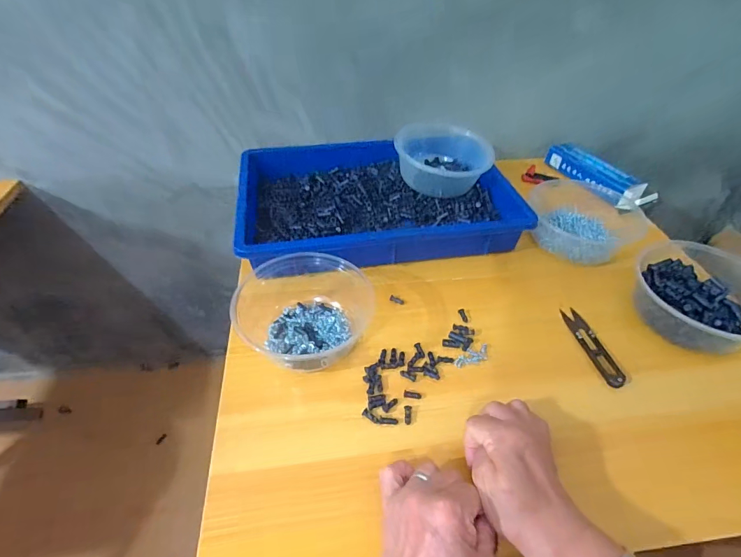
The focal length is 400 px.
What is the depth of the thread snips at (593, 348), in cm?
43.0
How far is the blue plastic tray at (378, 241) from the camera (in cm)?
57.8
